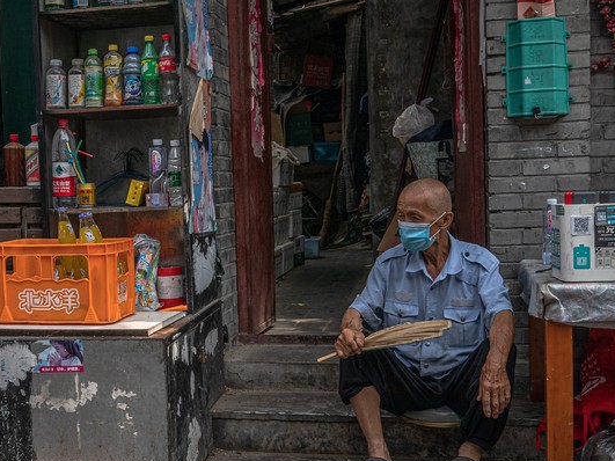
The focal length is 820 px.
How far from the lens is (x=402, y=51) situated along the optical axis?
9341 mm

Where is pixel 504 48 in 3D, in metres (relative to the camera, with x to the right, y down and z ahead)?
(1.05, -0.97, 4.44)

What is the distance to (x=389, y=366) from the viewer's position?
3932 millimetres

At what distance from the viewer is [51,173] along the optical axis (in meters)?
4.34

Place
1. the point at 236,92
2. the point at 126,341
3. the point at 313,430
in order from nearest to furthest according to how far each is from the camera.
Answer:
the point at 126,341 → the point at 313,430 → the point at 236,92

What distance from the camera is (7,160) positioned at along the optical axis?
461 cm

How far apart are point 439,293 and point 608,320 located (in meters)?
0.90

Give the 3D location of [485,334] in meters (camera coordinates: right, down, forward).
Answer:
(0.87, 0.51, 4.02)

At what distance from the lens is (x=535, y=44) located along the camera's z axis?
14.1ft

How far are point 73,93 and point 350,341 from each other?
196cm

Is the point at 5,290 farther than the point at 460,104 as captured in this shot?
No

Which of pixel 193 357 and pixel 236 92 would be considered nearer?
pixel 193 357

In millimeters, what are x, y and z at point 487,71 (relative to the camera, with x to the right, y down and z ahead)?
(963, -855, 4465)

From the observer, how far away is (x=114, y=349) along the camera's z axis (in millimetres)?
3642

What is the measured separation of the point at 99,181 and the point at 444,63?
192 inches

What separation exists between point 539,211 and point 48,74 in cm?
269

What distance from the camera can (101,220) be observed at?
441 cm

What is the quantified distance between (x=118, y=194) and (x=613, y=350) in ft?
9.02

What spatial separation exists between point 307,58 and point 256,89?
7.66 m

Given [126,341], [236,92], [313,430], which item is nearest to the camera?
[126,341]

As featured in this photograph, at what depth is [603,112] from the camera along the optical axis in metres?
4.60

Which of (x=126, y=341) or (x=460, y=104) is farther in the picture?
(x=460, y=104)

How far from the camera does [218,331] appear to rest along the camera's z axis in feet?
15.1
